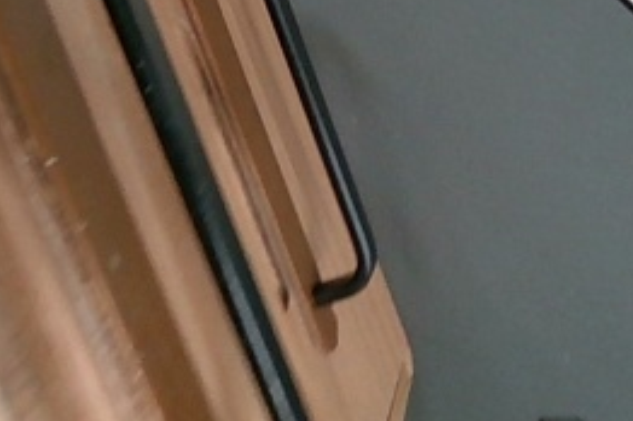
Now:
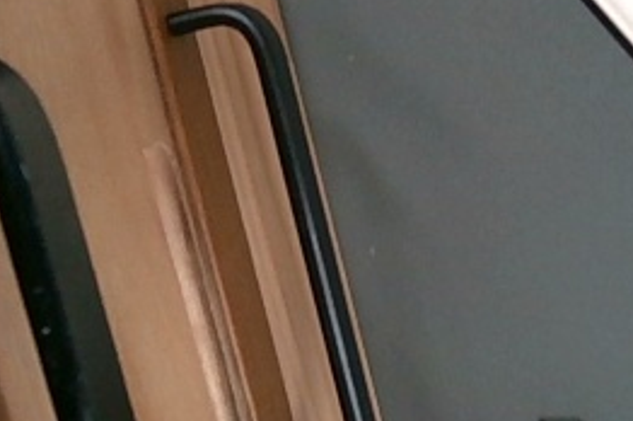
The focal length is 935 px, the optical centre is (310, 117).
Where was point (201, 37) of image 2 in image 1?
out of view
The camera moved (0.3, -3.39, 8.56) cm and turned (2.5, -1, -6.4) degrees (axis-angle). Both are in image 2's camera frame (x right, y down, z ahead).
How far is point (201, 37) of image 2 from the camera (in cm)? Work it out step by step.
Same point in image 1: out of view, so can't triangulate
Estimated depth ≈ 29.7 cm
